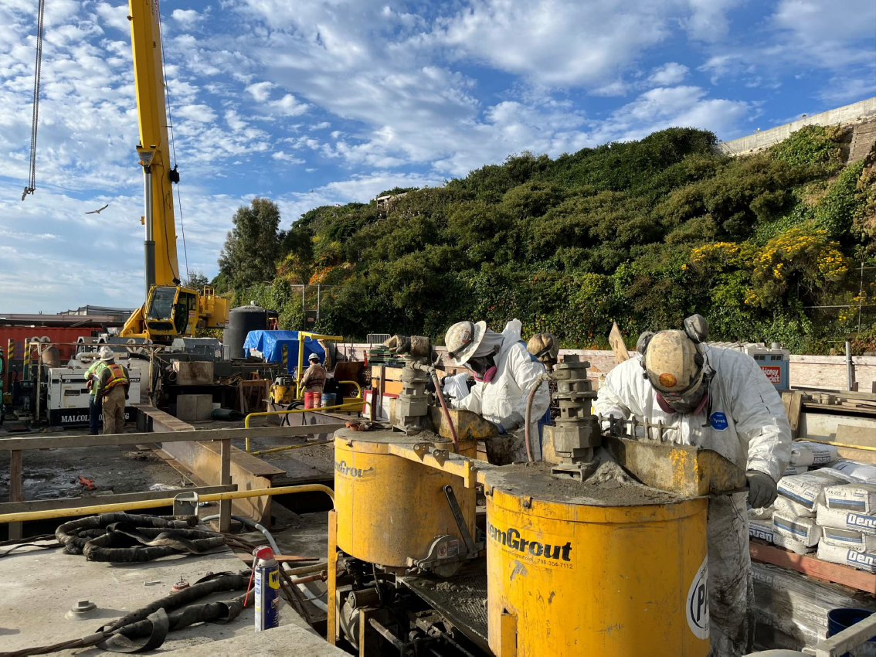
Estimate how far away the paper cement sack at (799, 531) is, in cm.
392.0
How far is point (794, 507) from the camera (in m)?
4.03
